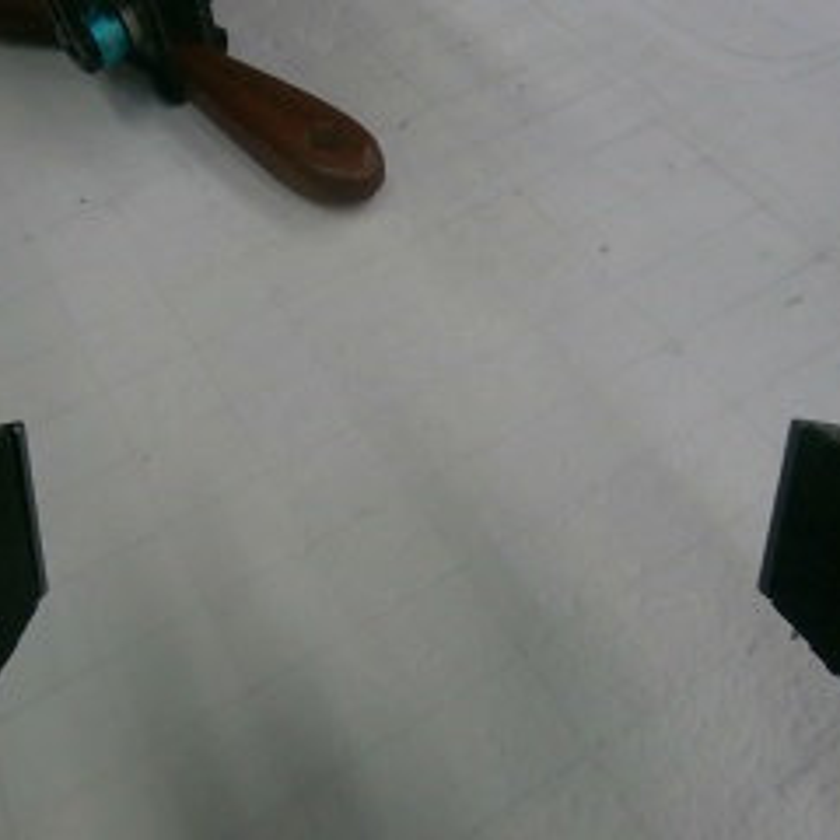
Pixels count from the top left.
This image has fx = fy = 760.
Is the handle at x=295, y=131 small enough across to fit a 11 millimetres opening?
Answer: no
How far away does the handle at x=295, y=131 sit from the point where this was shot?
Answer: 200 millimetres
